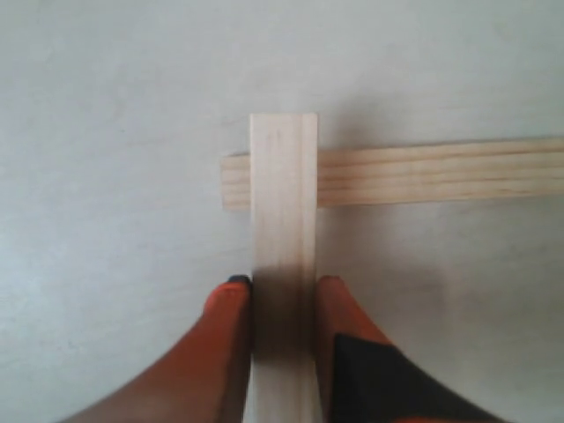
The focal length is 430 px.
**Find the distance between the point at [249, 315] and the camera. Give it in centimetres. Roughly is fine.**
9cm

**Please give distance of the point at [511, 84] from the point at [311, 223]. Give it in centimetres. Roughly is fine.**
8cm

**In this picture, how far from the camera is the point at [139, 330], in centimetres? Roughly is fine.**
14cm

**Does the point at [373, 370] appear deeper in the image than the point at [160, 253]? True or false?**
False

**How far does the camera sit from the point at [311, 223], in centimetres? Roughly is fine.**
11cm

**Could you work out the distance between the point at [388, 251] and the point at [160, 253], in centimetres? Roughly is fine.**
7cm

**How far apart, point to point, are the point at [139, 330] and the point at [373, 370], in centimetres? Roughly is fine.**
10cm

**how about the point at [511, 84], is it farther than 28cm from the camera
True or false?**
False

